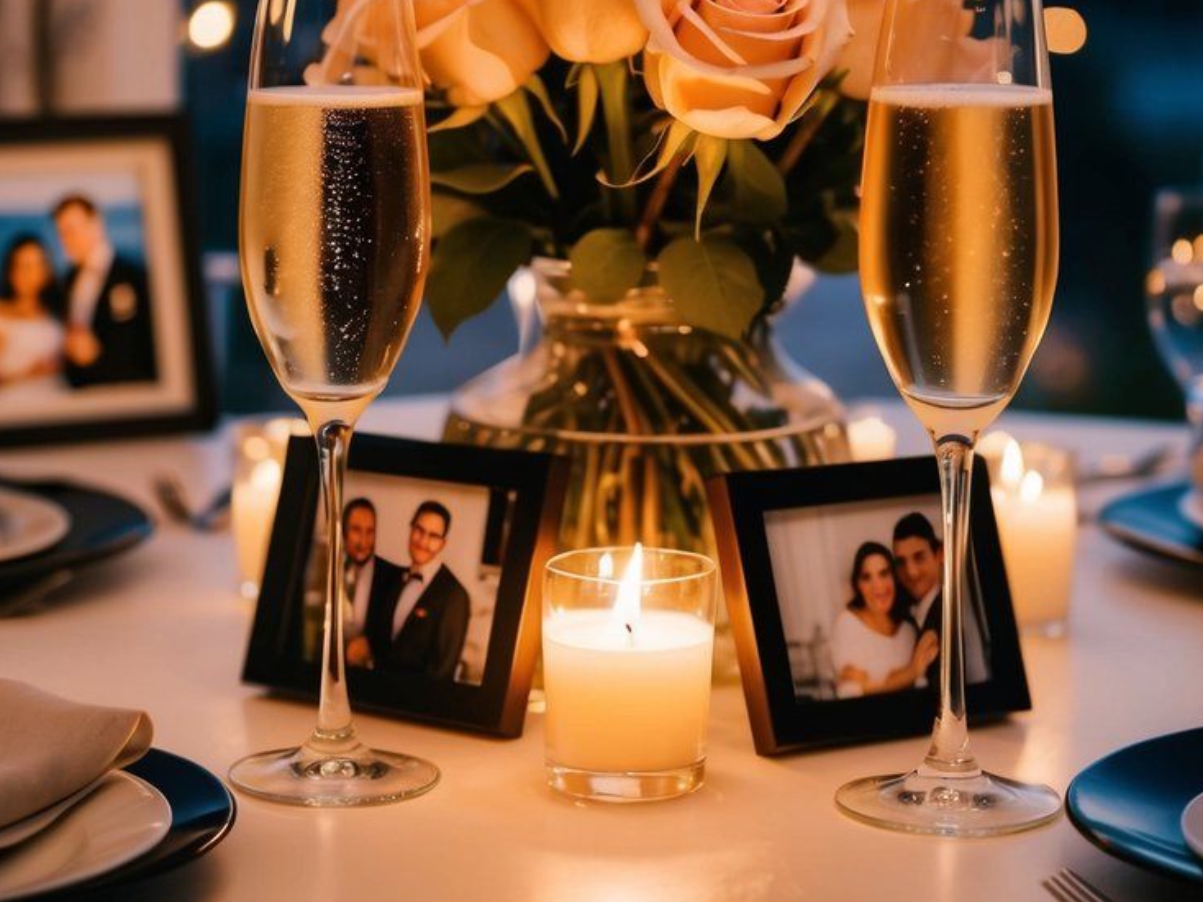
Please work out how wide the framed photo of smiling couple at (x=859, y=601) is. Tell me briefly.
Something like 106 mm.
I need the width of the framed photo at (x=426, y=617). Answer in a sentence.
It's about 98 mm across.
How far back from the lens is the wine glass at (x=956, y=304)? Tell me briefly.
920 mm.
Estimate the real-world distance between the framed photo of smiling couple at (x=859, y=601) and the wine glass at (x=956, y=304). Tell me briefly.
About 133 mm, straight-line.
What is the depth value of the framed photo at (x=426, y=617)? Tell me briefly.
Maybe 1025 mm.
